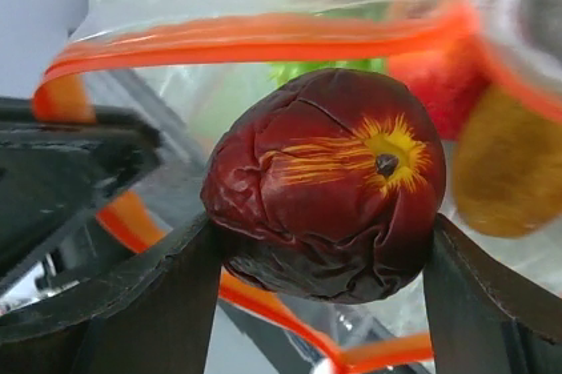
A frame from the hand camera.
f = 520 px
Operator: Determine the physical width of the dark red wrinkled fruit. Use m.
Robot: 0.058m.
